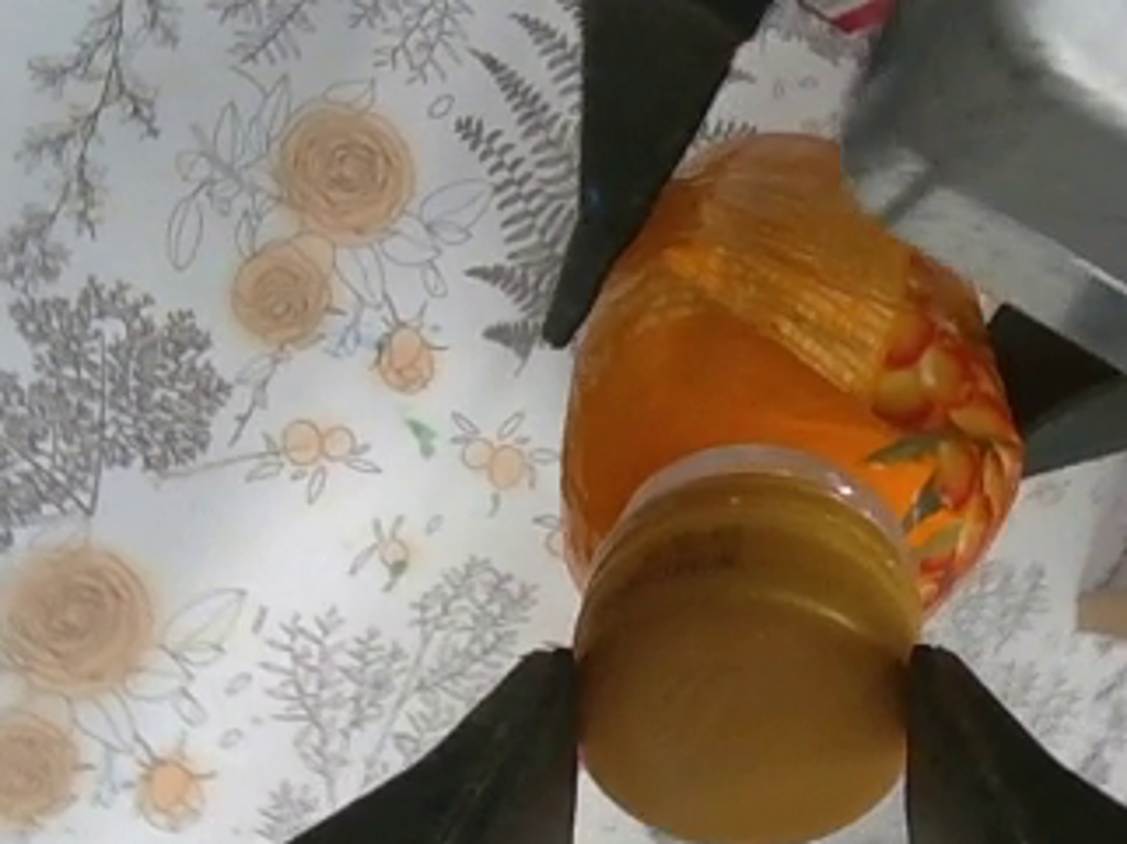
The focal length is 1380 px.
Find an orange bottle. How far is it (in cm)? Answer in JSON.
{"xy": [792, 453], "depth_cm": 16.3}
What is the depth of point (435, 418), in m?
0.414
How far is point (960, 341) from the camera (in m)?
0.200
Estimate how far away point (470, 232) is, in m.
0.418
